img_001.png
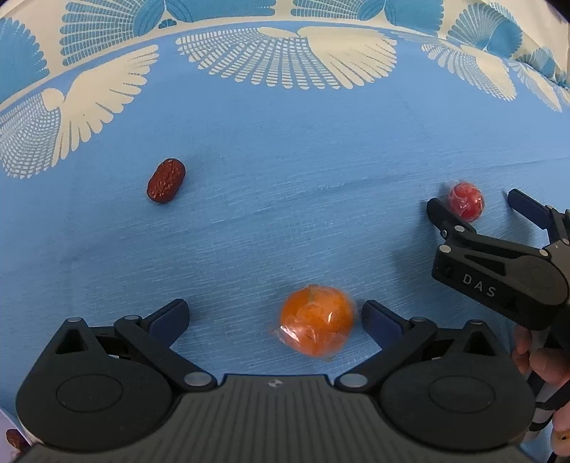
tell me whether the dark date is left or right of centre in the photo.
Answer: left
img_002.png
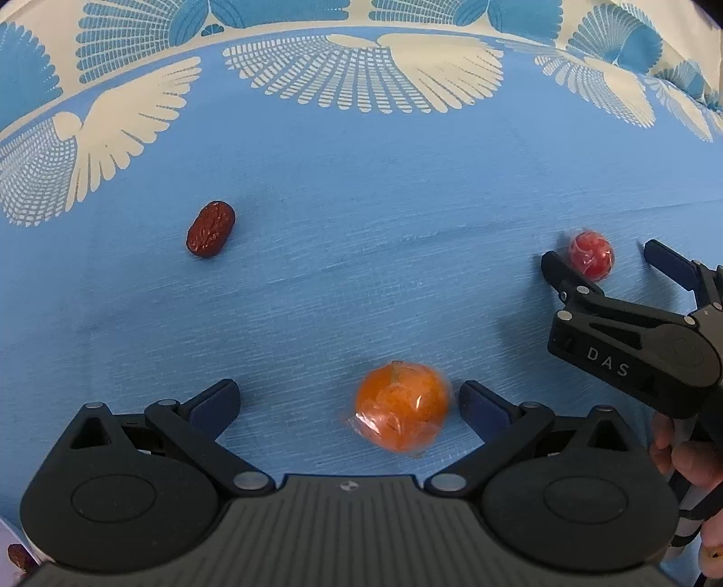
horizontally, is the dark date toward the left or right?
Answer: left
